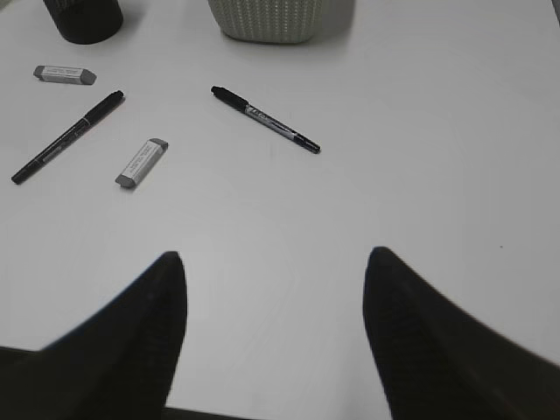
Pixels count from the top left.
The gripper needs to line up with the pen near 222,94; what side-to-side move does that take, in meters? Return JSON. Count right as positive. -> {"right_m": -0.051}
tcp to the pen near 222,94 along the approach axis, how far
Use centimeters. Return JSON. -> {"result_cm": 36.3}
